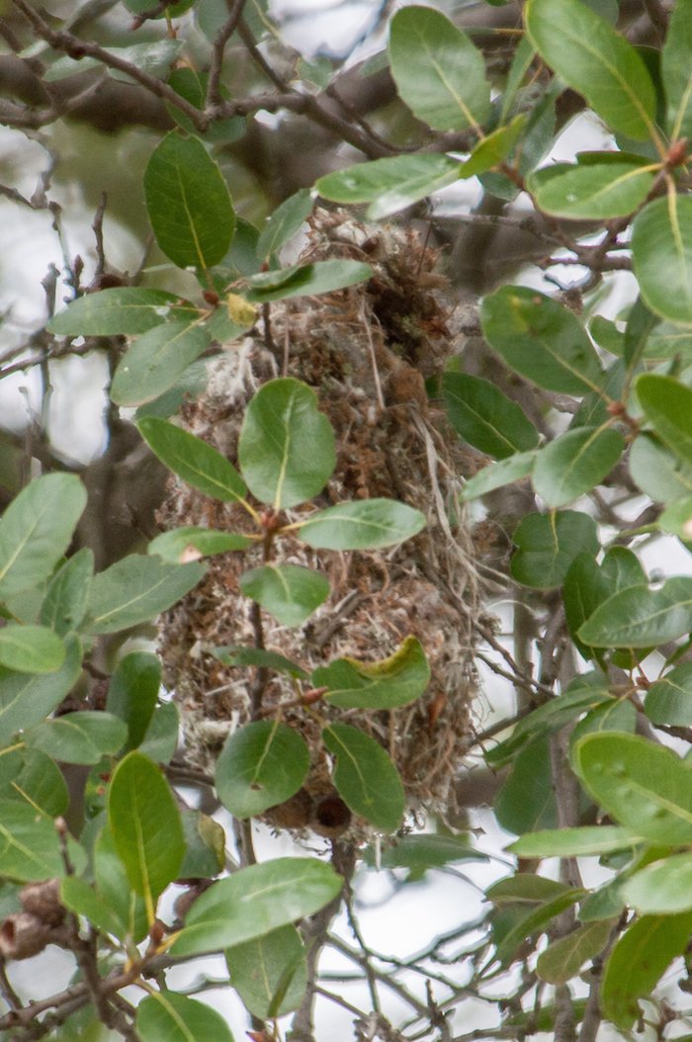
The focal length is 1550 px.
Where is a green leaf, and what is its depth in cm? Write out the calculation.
Pixel: (255, 904)
Opposite edges: (170, 949), (332, 870)
Span in pixels = sqrt((332 - 170)**2 + (949 - 870)**2) = 180 px
True span ~ 5.4 cm
Distance = focal length * true span / span in pixels = 1550 * 5.4 / 180 = 46.5 cm
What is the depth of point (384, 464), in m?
0.64
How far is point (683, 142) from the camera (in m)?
0.47
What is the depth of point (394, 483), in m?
0.65
